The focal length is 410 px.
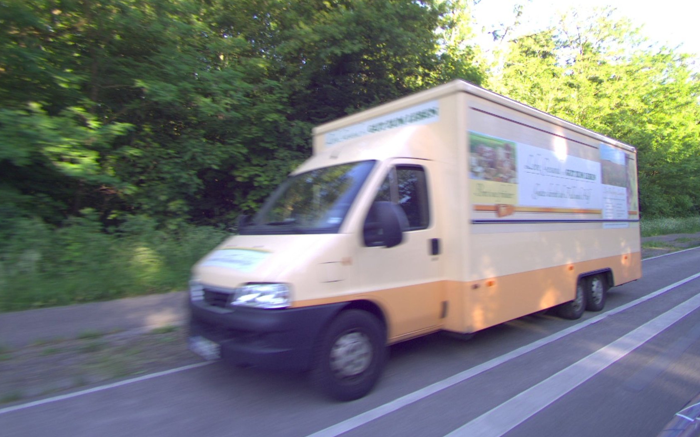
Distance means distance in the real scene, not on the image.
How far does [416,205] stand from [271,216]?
1656mm

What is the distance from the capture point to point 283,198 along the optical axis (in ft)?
15.8

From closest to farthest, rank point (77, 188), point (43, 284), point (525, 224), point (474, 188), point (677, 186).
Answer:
point (474, 188), point (525, 224), point (43, 284), point (77, 188), point (677, 186)

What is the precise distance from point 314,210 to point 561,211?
3.28 m

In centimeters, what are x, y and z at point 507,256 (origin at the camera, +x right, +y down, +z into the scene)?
(171, 40, 443)

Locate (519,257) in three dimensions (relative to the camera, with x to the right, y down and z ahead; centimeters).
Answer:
(189, 41, 459)

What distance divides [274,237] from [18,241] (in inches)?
236

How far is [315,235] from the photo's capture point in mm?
3360

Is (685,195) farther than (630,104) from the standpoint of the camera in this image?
Yes

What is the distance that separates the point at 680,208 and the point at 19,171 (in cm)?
4624

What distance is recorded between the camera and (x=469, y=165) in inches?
159

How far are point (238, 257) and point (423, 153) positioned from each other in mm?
2044

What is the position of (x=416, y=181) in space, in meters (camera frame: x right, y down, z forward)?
(0.74, -0.39, 4.54)

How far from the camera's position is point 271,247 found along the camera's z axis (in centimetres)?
344

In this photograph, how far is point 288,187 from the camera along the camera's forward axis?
4909 mm

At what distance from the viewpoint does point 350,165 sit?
411 cm

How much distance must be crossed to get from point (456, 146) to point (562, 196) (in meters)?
2.23

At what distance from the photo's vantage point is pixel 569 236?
5480mm

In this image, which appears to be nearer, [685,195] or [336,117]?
[336,117]

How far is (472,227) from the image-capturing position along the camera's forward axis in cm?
401

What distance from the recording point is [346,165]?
13.6 ft

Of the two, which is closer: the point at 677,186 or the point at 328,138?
the point at 328,138

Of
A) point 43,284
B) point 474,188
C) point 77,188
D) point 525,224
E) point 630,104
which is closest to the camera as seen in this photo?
point 474,188
